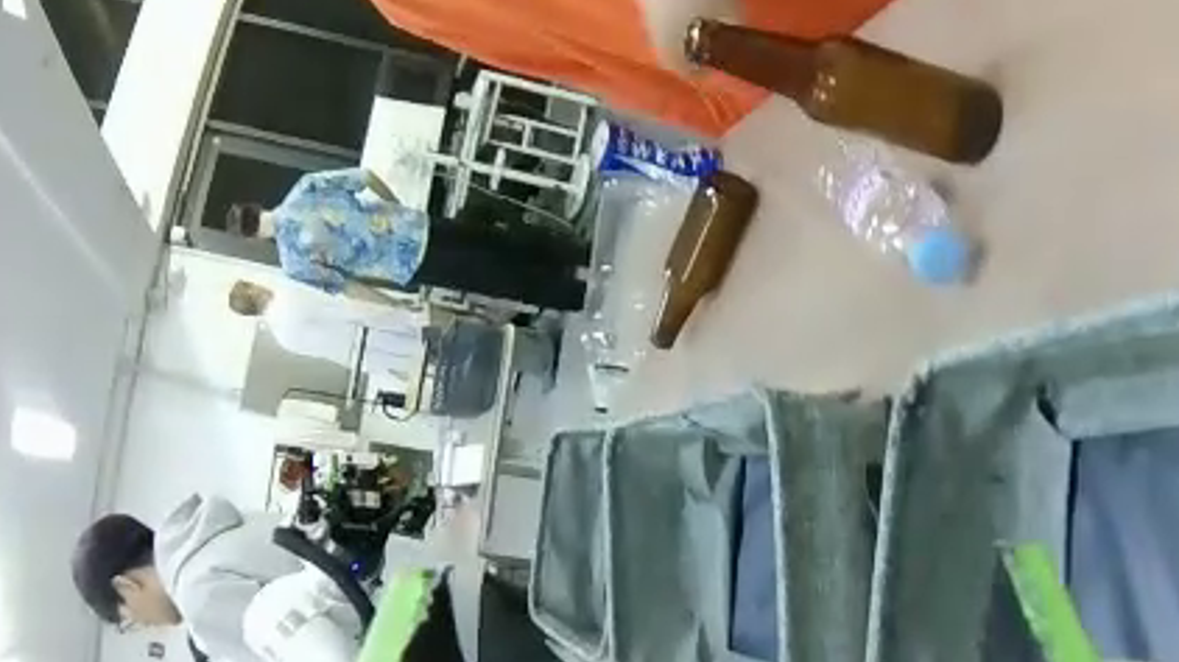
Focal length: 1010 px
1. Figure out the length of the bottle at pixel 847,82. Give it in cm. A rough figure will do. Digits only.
19
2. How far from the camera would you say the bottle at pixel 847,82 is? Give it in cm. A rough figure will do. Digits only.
55
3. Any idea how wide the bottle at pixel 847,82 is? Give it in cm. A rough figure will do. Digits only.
5
